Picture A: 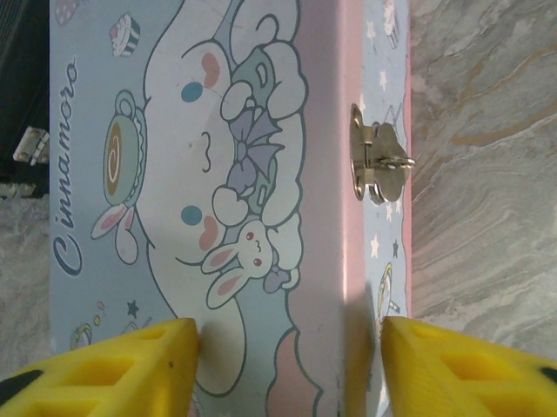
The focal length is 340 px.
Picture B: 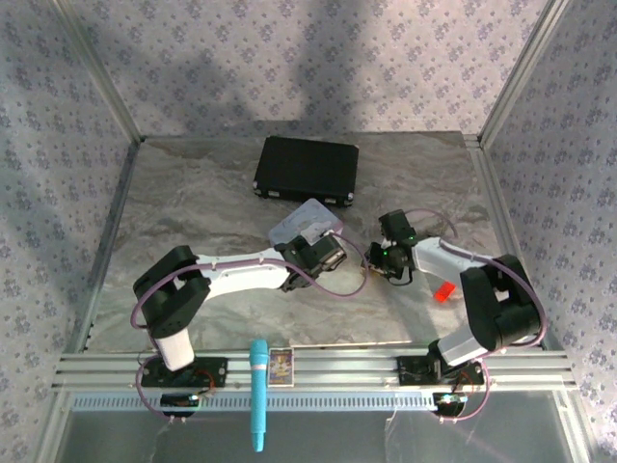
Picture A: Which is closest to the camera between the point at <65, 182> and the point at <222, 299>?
The point at <222, 299>
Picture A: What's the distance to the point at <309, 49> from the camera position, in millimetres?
Approximately 82 mm
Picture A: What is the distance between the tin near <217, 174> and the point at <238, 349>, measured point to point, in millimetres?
Approximately 48 mm
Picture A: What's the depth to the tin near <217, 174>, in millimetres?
Approximately 96 mm
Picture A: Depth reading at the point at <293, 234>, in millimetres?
Approximately 83 mm
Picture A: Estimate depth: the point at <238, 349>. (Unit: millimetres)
Approximately 90 mm
